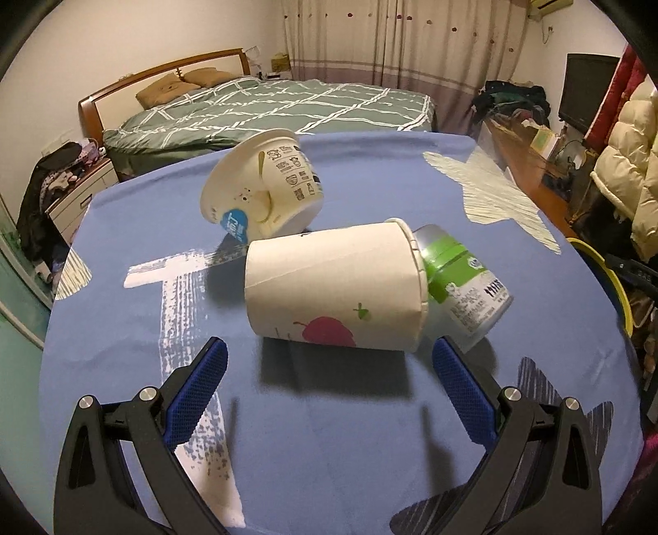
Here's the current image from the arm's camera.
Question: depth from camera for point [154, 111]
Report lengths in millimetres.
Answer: 1245 millimetres

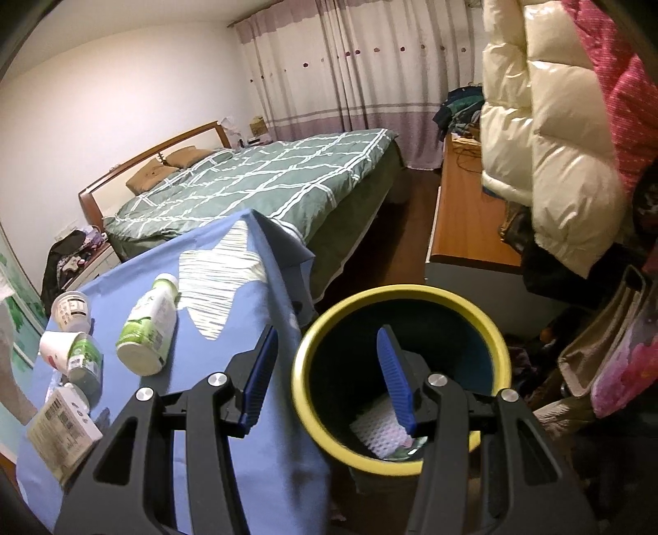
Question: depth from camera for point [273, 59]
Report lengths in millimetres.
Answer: 2394 millimetres

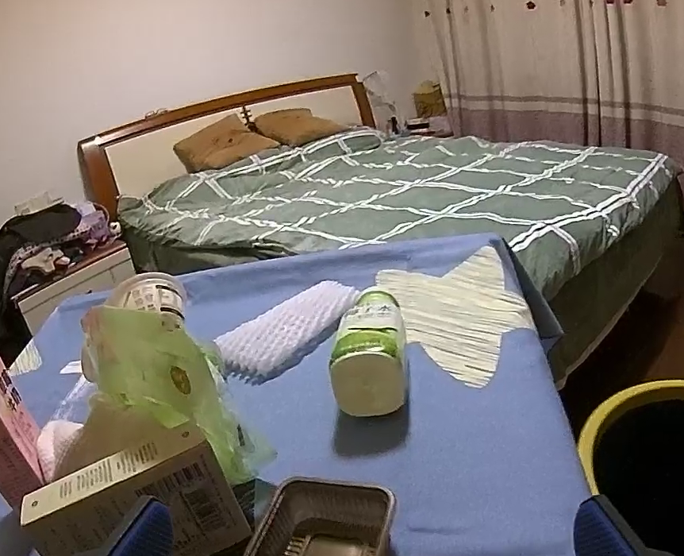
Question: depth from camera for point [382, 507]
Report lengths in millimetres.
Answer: 237 millimetres

